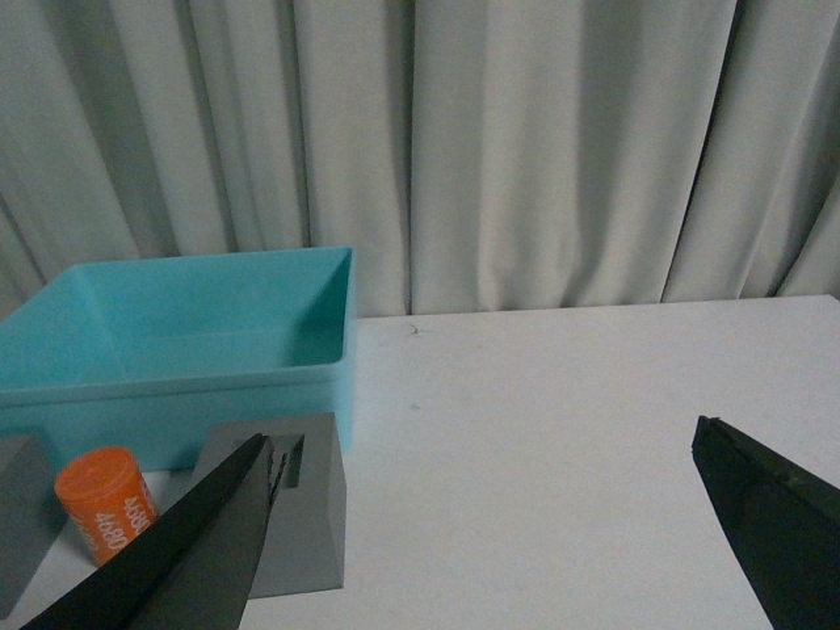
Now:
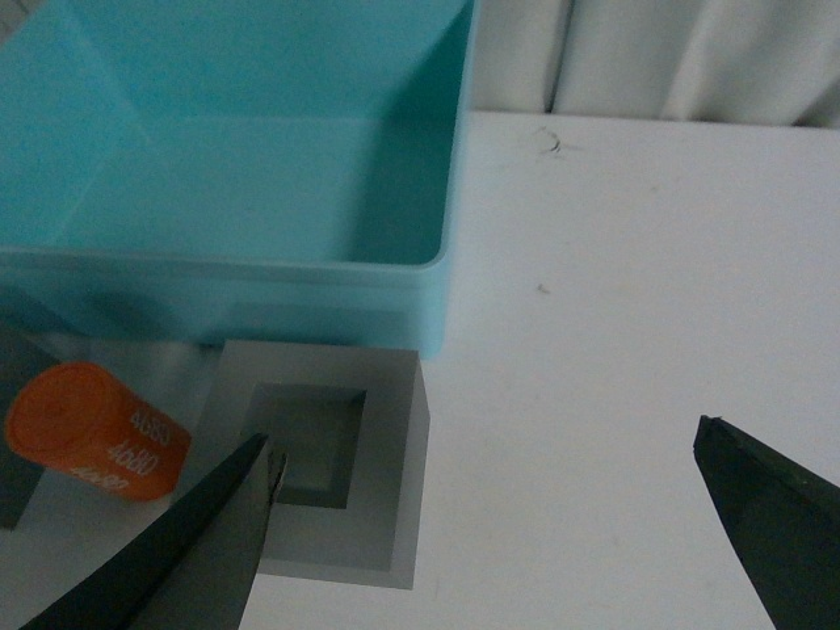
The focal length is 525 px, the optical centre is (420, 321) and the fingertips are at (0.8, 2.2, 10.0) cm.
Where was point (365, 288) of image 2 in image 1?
[298, 385]
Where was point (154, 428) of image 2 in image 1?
[150, 500]
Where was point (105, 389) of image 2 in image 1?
[127, 457]
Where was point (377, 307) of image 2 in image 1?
[305, 404]
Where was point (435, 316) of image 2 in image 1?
[343, 409]
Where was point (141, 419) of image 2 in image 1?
[144, 487]
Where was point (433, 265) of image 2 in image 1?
[340, 362]
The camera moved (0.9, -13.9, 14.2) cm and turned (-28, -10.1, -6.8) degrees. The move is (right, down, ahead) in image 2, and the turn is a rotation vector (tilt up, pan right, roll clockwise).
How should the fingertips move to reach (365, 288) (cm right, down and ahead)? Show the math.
Same point in image 1: (298, 385)
Lens distortion: small
Without the rotation = (298, 385) rotated by (28, 10.1, 6.8) degrees = (398, 110)
Parallax in y = 110 − 288 = -178 px
Pixels from centre = 110 − 321 = -211 px
Depth = (focal length × move down − pixels from centre × move ahead) ÷ parallax = (525 × (-13.9) − (-211) × 14.2) ÷ (-178) = (-7297.5 − (-2996.2)) ÷ (-178) = -4301.3 ÷ (-178) = 24.2 cm
Right of the camera = (x − centre x) × depth ÷ focal length = (365 − 420) × 24.2 ÷ 525 = -2.5 cm
Down from the camera = (y − centre y) × depth ÷ focal length = (288 − 321) × 24.2 ÷ 525 = -1.5 cm
Offset = (right, down, depth) − fingertips = (-2.5, -1.5, 24.2) − (0.8, 2.2, 10.0) = (-3.3, -3.7, 14.2) cm
If I closed now, would that point be between the fingertips? no
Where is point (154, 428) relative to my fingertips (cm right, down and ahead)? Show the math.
Same point in image 1: (150, 500)
Lens distortion: small
Without the rotation = (150, 500) rotated by (28, 10.1, 6.8) degrees = (262, 208)
Parallax in y = 208 − 428 = -220 px
Pixels from centre = 208 − 321 = -113 px
Depth = (focal length × move down − pixels from centre × move ahead) ÷ parallax = (525 × (-13.9) − (-113) × 14.2) ÷ (-220) = (-7297.5 − (-1604.6)) ÷ (-220) = -5692.9 ÷ (-220) = 25.9 cm
Right of the camera ≈ -13.3 cm
Down from the camera ≈ 5.3 cm
Offset = (right, down, depth) − fingertips = (-13.3, 5.3, 25.9) − (0.8, 2.2, 10.0) = (-14.1, 3.1, 15.9) cm
If I closed now, would that point be between the fingertips? no
